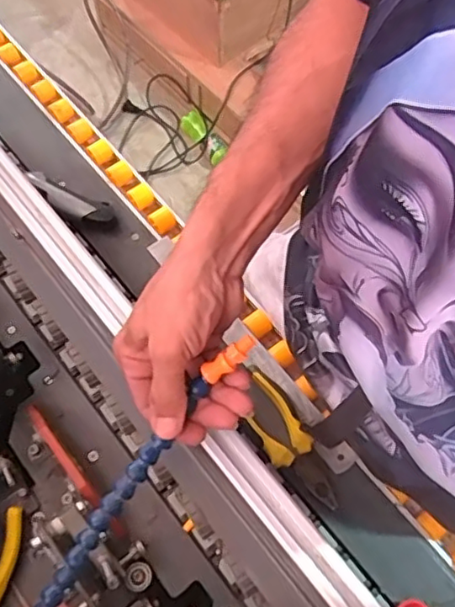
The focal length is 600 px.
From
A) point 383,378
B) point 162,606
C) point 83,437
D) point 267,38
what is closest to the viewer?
point 383,378

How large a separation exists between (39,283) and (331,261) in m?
0.32

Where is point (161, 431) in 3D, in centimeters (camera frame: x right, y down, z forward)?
(-4.5, 8.7, 42.1)

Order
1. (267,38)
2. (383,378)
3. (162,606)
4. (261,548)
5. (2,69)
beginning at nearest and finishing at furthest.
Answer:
(383,378) → (261,548) → (162,606) → (2,69) → (267,38)

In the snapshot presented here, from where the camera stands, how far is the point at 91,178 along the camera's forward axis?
0.76 m

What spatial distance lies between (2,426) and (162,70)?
1.38 meters

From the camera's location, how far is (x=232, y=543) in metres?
0.48

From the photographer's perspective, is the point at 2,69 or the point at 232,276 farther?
the point at 2,69

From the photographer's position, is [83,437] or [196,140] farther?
[196,140]

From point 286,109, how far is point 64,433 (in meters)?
0.39

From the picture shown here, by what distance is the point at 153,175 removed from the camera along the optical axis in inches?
65.34

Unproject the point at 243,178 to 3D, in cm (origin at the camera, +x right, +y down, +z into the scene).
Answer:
(1.1, -8.8, 41.7)

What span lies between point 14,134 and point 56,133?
5.5 centimetres

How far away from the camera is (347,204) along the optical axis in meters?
0.34

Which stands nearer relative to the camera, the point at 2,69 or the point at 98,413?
the point at 98,413

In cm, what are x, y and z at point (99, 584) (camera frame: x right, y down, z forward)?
(-11.3, 25.0, 55.5)

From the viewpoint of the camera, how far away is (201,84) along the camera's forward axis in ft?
5.29

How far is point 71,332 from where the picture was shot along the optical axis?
1.904ft

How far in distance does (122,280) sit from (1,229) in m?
0.15

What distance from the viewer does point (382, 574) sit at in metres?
0.56

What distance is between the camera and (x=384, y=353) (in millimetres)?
383

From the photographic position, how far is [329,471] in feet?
1.95

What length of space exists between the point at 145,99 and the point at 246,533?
1.51 metres
